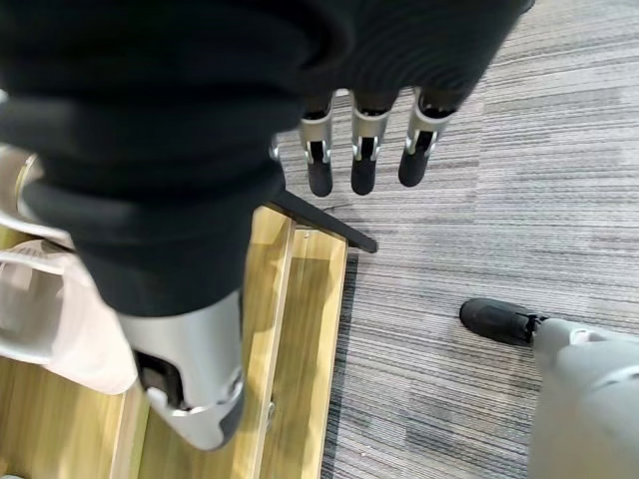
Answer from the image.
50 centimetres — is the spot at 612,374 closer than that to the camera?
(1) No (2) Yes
2
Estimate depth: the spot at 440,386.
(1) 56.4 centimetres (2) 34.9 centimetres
1
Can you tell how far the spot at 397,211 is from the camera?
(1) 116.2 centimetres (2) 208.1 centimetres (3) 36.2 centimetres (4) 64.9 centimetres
4
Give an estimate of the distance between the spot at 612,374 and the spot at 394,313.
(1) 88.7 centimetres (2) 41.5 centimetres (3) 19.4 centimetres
2
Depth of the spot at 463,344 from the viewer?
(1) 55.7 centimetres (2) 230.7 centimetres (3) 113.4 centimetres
1
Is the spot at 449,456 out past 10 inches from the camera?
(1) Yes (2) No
1
